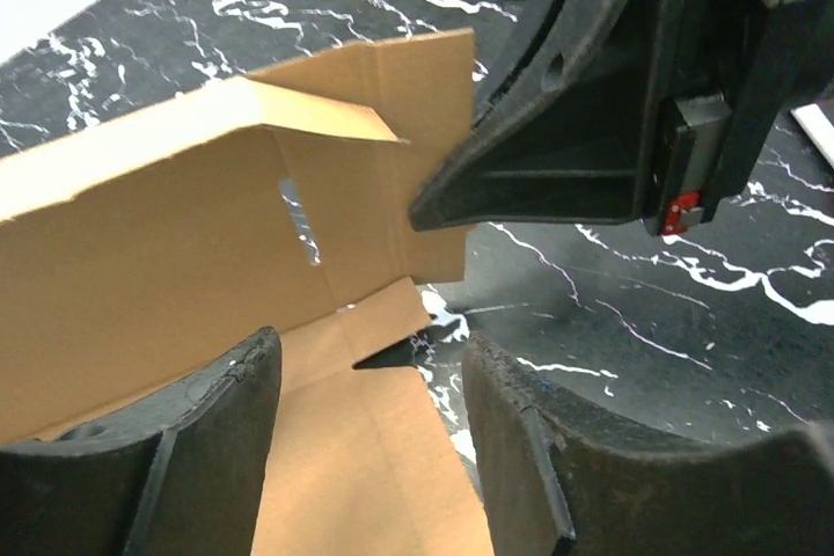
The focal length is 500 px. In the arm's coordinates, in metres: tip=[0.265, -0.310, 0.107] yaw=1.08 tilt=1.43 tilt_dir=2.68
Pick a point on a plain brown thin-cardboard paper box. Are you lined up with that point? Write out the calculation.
Plain brown thin-cardboard paper box: at (102, 255)
Going straight down, the gripper lands at: (406, 425)
Error right in the image: about -0.089 m
Error up in the image: about 0.032 m
Image right, in the arm's axes = (cos(yaw), sin(yaw)) = (cos(1.08), sin(1.08)) = (0.471, 0.882)
Image up, in the arm's axes = (-sin(yaw), cos(yaw)) = (-0.882, 0.471)
Move = error right * image right + error up * image up = -0.089 * (0.471, 0.882) + 0.032 * (-0.882, 0.471) = (-0.070, -0.063) m
Goal = tip + move = (0.265, -0.310) + (-0.070, -0.063) = (0.195, -0.373) m
Length of the move = sqrt((-0.070)^2 + (-0.063)^2) = 0.094 m
Lined up (within 0.02 m)? 0.094 >= 0.02, so no
